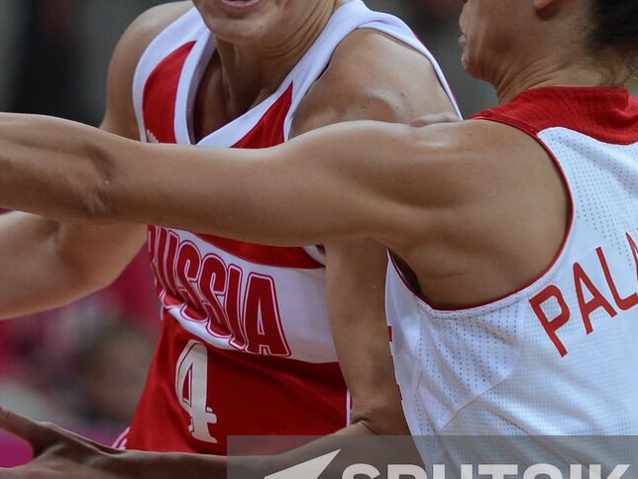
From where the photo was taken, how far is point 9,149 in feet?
16.3

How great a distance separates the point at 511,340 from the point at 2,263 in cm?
216

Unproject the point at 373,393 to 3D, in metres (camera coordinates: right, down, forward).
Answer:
(0.09, 0.25, 5.54)

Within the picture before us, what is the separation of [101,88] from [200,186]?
1083 centimetres

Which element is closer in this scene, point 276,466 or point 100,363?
point 276,466

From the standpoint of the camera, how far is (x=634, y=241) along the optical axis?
511 cm

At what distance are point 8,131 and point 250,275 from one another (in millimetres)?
1035

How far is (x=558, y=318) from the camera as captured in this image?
197 inches

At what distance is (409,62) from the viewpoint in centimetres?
589

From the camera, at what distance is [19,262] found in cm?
699

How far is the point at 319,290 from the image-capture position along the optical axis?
5890 millimetres

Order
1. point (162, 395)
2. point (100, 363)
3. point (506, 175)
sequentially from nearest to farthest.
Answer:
point (506, 175) < point (162, 395) < point (100, 363)

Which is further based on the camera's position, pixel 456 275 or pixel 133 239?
pixel 133 239

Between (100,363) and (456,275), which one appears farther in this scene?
(100,363)

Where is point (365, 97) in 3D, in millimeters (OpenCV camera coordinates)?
(76, -235, 5727)

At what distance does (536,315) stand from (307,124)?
96cm

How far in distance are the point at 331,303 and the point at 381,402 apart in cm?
19

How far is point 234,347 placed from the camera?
6.16m

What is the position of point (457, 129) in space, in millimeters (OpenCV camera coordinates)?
(201, -160, 5038)

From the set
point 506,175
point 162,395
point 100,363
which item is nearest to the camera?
point 506,175

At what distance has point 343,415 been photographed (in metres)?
6.08

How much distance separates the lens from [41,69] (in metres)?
15.1

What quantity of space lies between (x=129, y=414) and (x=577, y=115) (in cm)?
821
